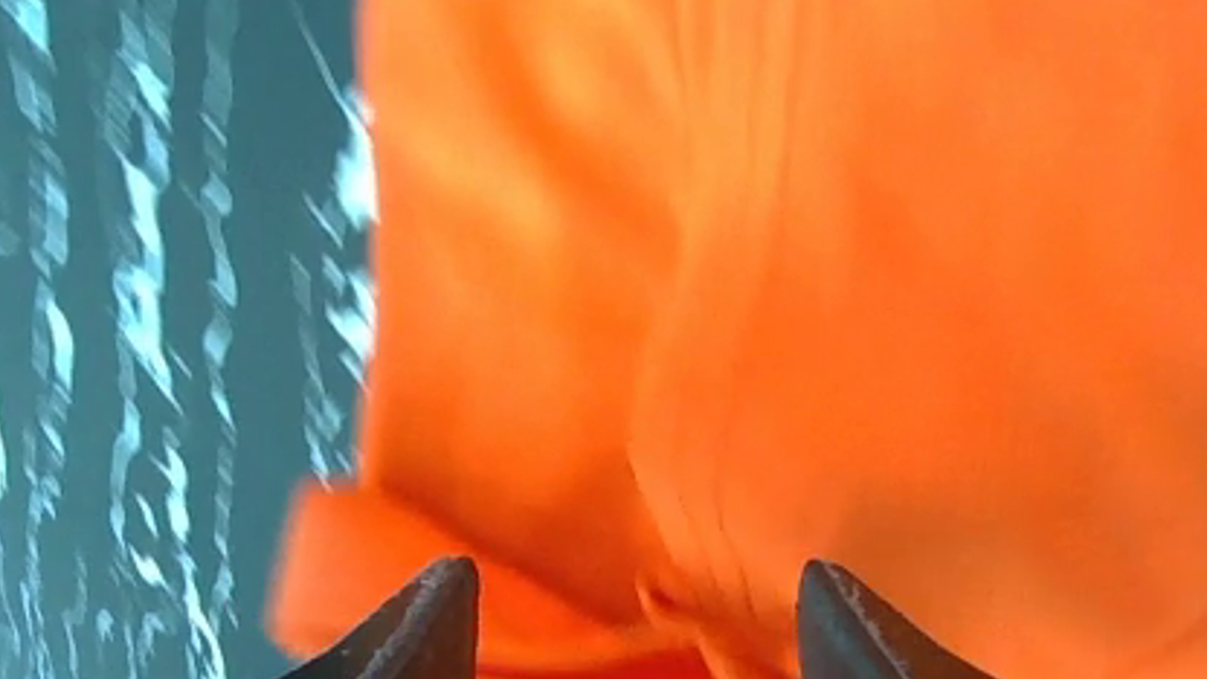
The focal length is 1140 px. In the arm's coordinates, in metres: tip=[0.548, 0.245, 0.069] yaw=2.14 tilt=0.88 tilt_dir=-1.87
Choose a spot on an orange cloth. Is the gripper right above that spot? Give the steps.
Orange cloth: pixel (979, 166)
Where the gripper would land: (786, 515)
Offset right in the image: about 0.028 m
Offset up in the image: about 0.052 m
Image right, in the arm's axes = (cos(yaw), sin(yaw)) = (cos(2.14), sin(2.14)) = (-0.539, 0.842)
Image up, in the arm's axes = (-sin(yaw), cos(yaw)) = (-0.842, -0.539)
Move = offset right * image right + offset up * image up = 0.028 * (-0.539, 0.842) + 0.052 * (-0.842, -0.539) = (-0.059, -0.004) m
Goal = tip + move = (0.548, 0.245) + (-0.059, -0.004) = (0.489, 0.241) m
Length of the move = sqrt((-0.059)^2 + (-0.004)^2) = 0.059 m
Lined up (within 0.02 m)? 0.059 >= 0.02, so no
